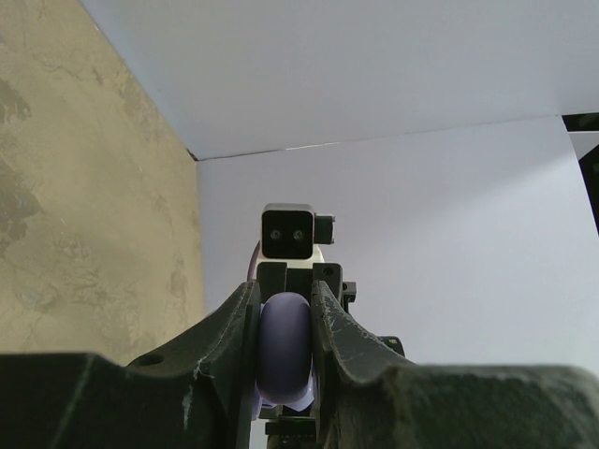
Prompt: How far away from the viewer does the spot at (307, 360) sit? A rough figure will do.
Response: ~12 cm

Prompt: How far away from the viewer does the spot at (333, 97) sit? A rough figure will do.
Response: ~72 cm

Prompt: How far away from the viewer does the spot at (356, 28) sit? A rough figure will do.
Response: ~56 cm

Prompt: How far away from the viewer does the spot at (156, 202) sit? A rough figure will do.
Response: ~58 cm

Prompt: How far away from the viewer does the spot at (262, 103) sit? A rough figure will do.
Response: ~71 cm

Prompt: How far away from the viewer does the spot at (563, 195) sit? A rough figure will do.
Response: ~87 cm

